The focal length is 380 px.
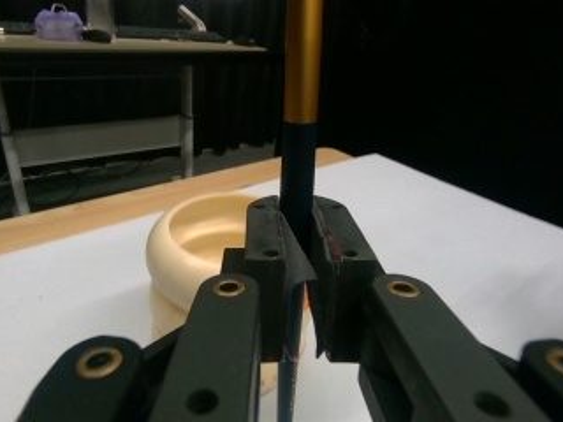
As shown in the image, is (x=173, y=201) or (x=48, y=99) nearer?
(x=173, y=201)

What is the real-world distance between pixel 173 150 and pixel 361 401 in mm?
2182

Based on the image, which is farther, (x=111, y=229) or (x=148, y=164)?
(x=148, y=164)

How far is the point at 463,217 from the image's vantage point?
0.493 meters

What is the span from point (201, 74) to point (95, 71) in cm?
69.1

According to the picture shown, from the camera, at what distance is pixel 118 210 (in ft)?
1.442

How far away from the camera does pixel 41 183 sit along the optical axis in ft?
5.897

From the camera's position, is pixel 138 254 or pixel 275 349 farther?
pixel 138 254

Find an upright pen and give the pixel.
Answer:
[299,132]

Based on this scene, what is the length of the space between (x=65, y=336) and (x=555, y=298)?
1.371ft

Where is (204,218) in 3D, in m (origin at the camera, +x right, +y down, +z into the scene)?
(-0.051, 0.005, 0.250)

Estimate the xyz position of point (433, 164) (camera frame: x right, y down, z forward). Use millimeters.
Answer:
(455, -141, 1182)

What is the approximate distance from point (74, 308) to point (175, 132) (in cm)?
159.9

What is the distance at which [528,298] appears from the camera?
0.363 m

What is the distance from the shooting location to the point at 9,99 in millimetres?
1306

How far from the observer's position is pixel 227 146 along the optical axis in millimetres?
2415

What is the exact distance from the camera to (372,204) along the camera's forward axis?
493mm

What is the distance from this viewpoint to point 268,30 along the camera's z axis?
6.875 ft
